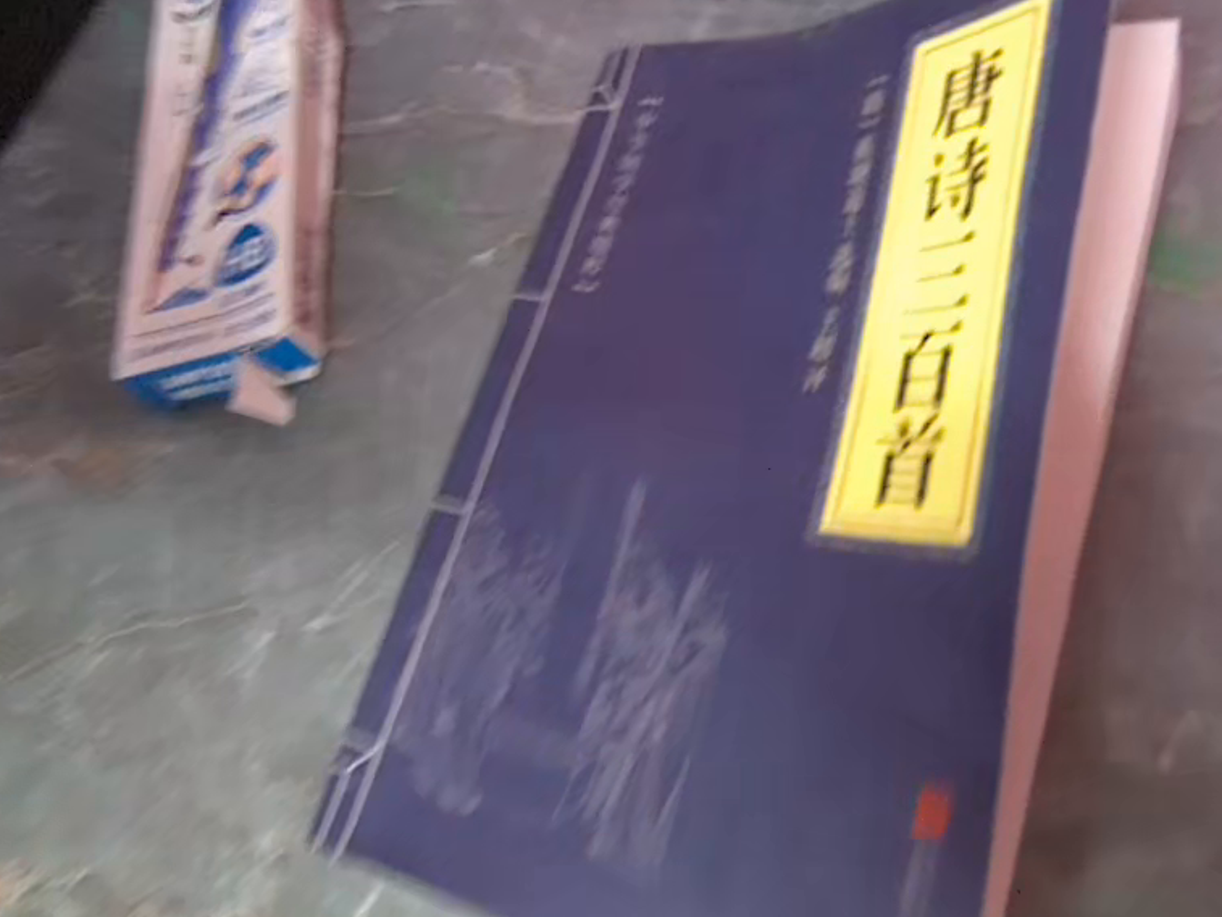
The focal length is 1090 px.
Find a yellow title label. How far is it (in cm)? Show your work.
Position in the image: (909, 465)
Endpoints: (893, 543), (983, 17)
Apparent size = sqrt((983 - 893)**2 + (543 - 17)**2) = 534 px
True size ~ 9.3 cm
Depth = focal length * true size / apparent size = 1090 * 9.3 / 534 = 19.0 cm
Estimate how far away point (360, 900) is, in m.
0.219
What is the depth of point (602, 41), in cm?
28.1
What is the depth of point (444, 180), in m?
0.279
